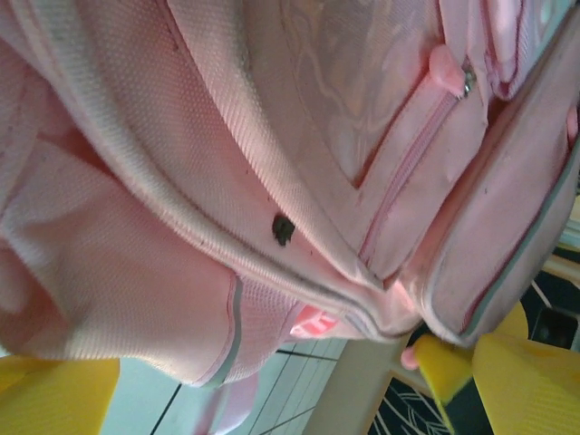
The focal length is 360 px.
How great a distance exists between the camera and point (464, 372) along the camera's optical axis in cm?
23.8

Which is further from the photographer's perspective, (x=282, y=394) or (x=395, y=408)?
(x=395, y=408)

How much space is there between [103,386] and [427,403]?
31.49 inches

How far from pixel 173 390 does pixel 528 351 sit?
17.8 centimetres

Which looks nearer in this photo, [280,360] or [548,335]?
[548,335]

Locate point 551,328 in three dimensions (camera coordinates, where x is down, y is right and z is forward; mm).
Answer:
(83, 200, 270)

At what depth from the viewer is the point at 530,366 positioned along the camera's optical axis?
7.3 centimetres

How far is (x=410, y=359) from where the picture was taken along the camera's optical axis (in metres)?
0.263

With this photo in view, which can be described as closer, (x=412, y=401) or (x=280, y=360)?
(x=280, y=360)

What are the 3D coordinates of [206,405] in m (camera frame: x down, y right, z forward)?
(0.127, -0.056, 0.243)

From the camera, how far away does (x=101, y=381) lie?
87mm

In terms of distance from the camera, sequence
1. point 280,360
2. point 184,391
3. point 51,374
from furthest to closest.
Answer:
point 280,360 > point 184,391 > point 51,374

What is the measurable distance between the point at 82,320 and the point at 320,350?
48.3 centimetres

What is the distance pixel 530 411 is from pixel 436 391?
19.3 centimetres

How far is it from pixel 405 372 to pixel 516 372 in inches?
30.29

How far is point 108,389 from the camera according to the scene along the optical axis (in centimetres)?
9.0

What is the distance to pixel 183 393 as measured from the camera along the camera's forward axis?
20.7cm

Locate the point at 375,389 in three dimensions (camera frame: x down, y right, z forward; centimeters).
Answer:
(36.1, 18.6, 75.9)

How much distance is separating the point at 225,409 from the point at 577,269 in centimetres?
82.3

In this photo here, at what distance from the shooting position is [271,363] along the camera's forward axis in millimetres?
330

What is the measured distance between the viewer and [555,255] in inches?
30.53

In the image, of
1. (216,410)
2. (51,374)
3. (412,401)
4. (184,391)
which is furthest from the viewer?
(412,401)

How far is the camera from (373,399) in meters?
0.754
